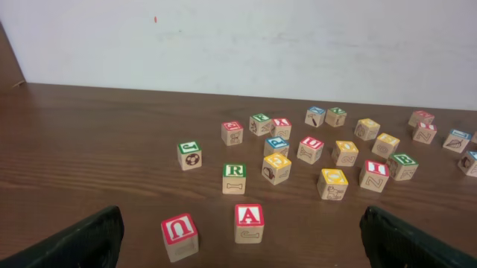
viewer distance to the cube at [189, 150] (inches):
14
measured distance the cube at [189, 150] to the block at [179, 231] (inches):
5
